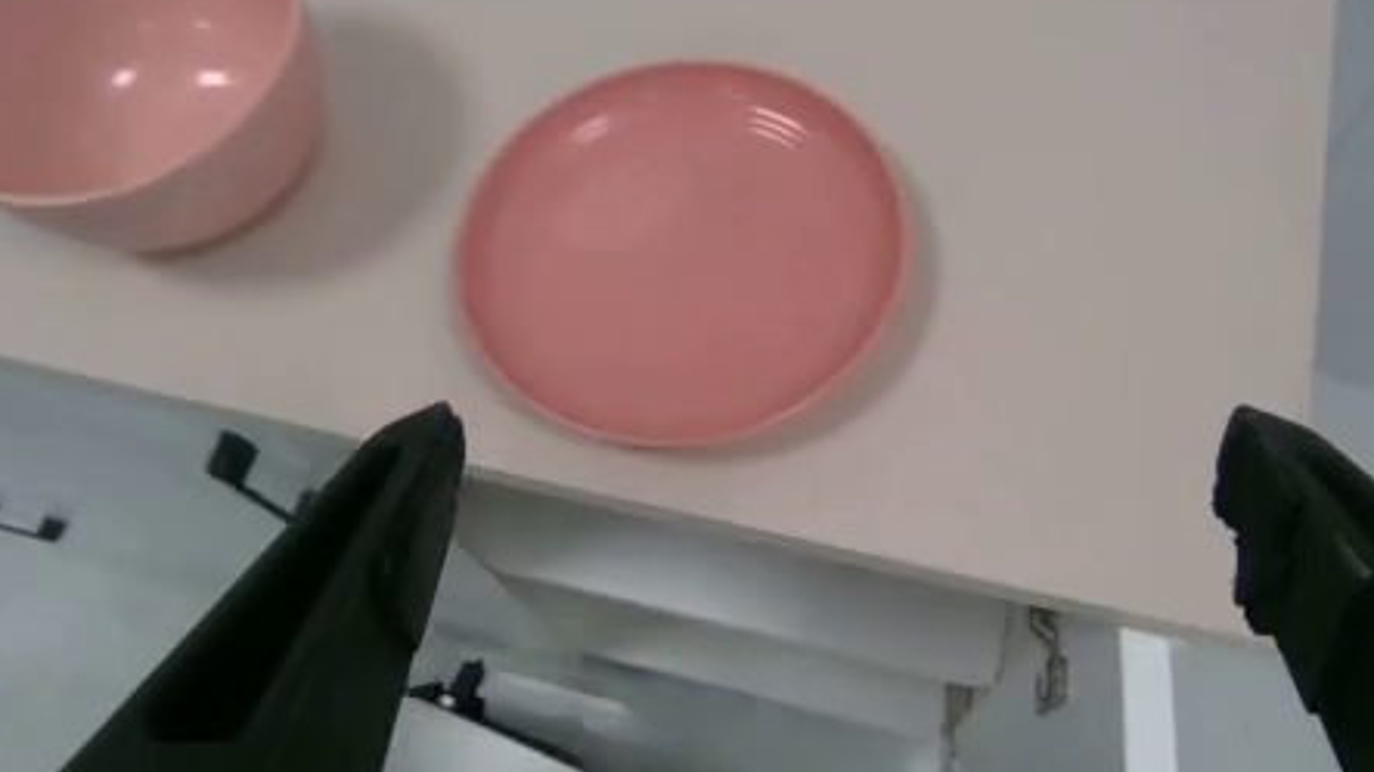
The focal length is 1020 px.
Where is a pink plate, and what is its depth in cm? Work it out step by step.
Position in the image: (680, 246)
Edges: (460, 254), (904, 254)
Size in the image = 904 - 460 = 444 px
Physical size ~ 17.0 cm
Depth = focal length * physical size / size in the image = 1020 * 17.0 / 444 = 39.1 cm
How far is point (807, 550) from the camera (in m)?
0.363
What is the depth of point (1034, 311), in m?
0.382
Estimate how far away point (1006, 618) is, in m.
0.687
